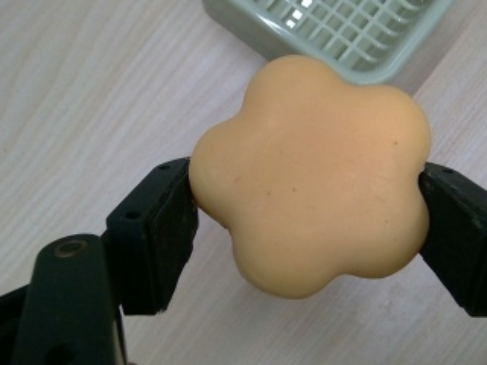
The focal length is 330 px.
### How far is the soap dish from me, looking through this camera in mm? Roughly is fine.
171

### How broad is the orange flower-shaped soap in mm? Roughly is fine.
57

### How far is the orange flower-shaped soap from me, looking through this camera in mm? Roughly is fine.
81

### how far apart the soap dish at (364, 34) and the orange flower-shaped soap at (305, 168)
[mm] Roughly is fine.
122

